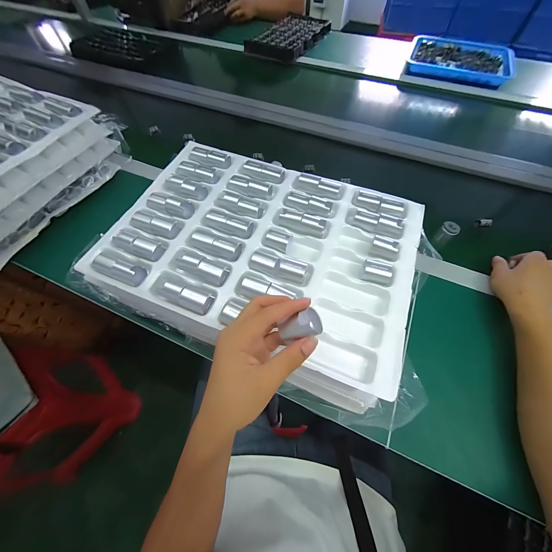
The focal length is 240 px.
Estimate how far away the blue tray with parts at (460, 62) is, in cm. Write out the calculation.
Opposite edges: (409, 54), (514, 70)
Physical span ~ 37.6 cm
Span in pixels = sqrt((514 - 409)**2 + (70 - 54)**2) = 106 px
Depth = focal length * physical span / span in pixels = 240 * 37.6 / 106 = 85.1 cm
